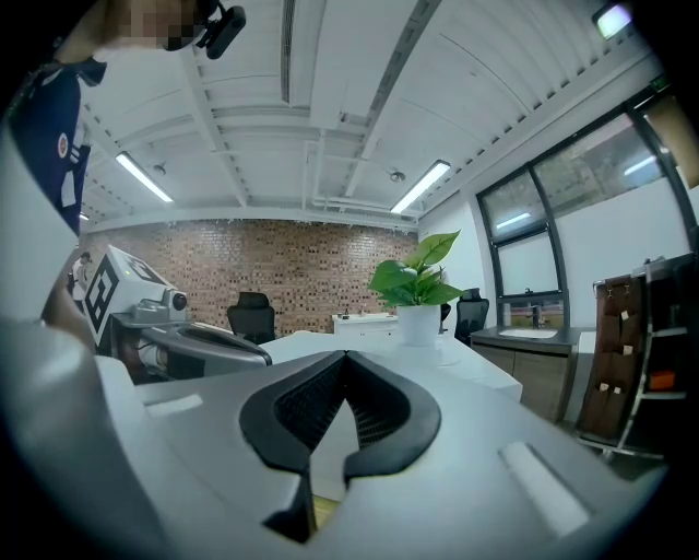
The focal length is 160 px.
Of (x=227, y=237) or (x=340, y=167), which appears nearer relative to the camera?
(x=340, y=167)

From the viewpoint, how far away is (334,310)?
2.746m

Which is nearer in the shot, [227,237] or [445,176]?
[445,176]

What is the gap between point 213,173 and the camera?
1912 mm

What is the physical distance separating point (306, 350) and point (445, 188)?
3087 millimetres

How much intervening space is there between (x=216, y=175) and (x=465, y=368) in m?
3.370

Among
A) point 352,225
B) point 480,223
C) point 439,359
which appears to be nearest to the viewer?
point 439,359

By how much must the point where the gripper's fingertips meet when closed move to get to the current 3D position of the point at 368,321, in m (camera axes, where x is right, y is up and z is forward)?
(0.305, -0.641, 2.321)

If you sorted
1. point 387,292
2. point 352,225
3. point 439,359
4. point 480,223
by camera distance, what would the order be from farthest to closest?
point 352,225
point 480,223
point 387,292
point 439,359

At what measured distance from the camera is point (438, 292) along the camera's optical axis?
0.988 ft

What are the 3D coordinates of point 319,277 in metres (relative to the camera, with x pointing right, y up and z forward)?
(-0.499, -0.038, 2.770)

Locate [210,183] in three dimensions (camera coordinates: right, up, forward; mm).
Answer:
(-2361, 1564, 2101)

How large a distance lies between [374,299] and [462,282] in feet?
4.823

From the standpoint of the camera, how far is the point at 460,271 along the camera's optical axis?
7.321 ft

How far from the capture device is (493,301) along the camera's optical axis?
1.830 m

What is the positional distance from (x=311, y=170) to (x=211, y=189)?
1.931 meters

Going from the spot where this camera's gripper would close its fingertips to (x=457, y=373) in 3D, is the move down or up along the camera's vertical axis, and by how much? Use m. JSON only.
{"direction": "down", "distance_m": 0.080}

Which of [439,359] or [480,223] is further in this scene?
[480,223]

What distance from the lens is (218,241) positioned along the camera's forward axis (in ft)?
8.190

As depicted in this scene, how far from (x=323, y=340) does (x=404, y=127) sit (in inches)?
85.98

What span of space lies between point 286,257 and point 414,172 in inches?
96.35

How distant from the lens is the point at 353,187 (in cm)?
235.4

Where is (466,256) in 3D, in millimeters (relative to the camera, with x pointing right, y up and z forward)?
(1732, 272, 2116)

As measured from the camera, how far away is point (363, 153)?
1.681m

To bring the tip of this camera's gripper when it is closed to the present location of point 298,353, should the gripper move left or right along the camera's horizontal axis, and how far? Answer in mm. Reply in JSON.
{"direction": "left", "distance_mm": 92}

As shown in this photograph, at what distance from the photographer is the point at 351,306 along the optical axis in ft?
9.192

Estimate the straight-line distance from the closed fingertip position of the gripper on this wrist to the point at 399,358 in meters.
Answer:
0.203
